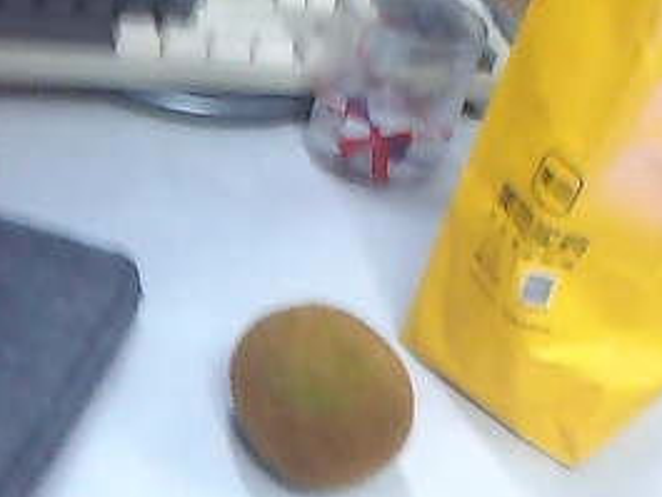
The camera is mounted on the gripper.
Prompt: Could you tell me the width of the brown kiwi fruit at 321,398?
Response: ~2.3 in

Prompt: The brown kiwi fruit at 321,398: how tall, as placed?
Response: ~2.0 in

